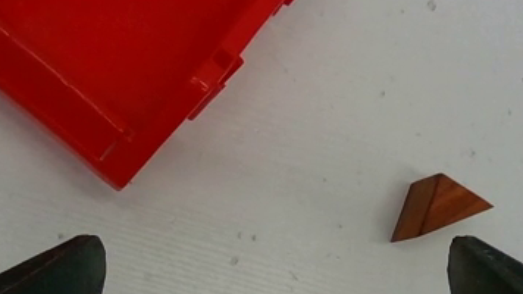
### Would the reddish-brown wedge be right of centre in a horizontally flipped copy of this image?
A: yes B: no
B

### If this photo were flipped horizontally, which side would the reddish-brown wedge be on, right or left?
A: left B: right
A

